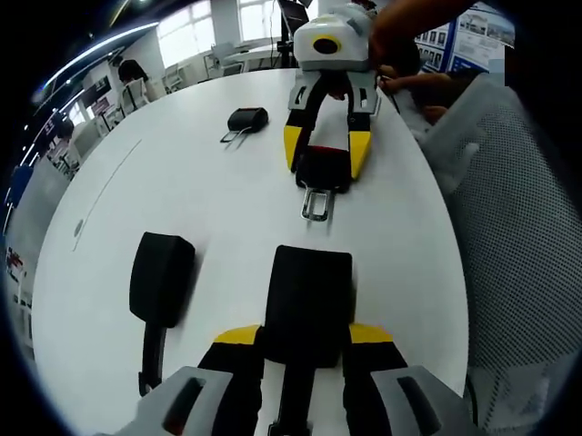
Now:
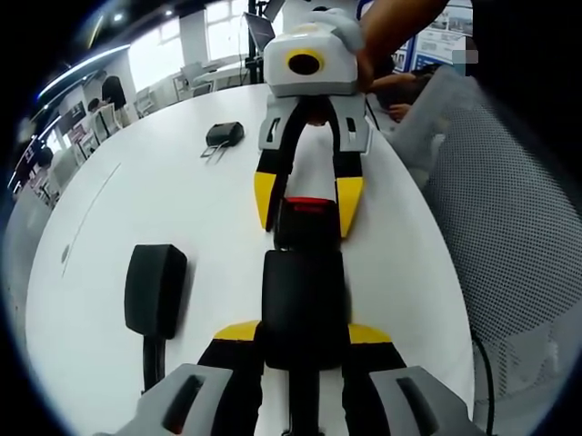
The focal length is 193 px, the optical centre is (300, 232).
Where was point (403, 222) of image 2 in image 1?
[424, 236]
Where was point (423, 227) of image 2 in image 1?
[444, 243]
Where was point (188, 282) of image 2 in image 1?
[195, 273]
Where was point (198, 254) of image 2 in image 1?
[208, 246]
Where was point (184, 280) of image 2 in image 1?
[191, 269]
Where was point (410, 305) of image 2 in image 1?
[415, 327]
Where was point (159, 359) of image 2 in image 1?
[160, 344]
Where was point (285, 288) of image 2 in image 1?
[288, 299]
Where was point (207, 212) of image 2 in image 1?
[221, 201]
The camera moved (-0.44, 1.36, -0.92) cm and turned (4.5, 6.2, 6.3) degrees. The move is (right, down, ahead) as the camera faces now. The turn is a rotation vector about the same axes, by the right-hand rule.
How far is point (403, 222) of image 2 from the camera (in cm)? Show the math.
Same point in image 1: (424, 236)
Lens distortion: too large to triangulate
Depth ≈ 17.1 cm
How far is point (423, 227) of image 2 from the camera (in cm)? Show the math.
Same point in image 1: (444, 243)
Lens distortion: too large to triangulate
Depth ≈ 16.8 cm
